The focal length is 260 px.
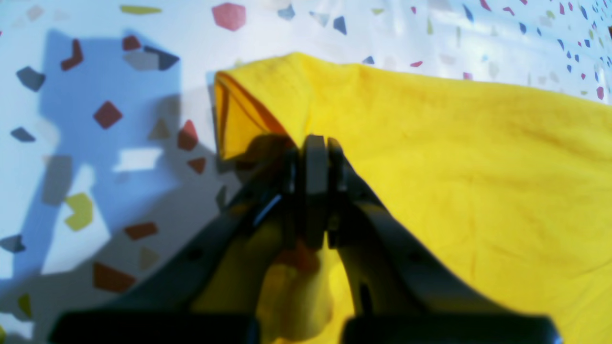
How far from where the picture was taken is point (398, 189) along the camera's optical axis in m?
0.129

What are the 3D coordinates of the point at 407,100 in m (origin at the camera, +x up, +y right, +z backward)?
(0.037, 0.049, -0.131)

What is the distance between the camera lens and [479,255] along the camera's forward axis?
0.145 m

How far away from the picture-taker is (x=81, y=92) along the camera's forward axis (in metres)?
0.091

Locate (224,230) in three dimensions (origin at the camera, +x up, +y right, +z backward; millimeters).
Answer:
(-16, -24, -72)

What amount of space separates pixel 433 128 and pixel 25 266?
0.581ft

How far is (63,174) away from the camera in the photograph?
3.46 inches

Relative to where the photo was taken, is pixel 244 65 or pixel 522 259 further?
pixel 522 259

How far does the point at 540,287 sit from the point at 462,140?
0.355 feet

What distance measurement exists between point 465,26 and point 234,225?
18.5 centimetres

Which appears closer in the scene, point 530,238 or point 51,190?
point 51,190

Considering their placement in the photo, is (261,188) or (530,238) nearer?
(261,188)

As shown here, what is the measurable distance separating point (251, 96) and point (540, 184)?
0.621 feet

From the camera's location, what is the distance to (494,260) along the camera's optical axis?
0.148 m

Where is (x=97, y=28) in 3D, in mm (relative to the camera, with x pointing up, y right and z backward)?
(53, -78, -93)

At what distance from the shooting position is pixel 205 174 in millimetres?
105

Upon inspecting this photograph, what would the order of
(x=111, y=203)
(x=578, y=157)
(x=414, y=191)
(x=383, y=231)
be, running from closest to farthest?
(x=383, y=231) → (x=111, y=203) → (x=414, y=191) → (x=578, y=157)

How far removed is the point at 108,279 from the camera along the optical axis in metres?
0.091

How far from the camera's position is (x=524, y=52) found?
0.185 metres

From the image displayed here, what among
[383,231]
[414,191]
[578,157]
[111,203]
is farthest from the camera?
[578,157]

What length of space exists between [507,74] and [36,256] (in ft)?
0.860

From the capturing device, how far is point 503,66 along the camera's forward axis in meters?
0.175

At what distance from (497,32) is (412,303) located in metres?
0.202
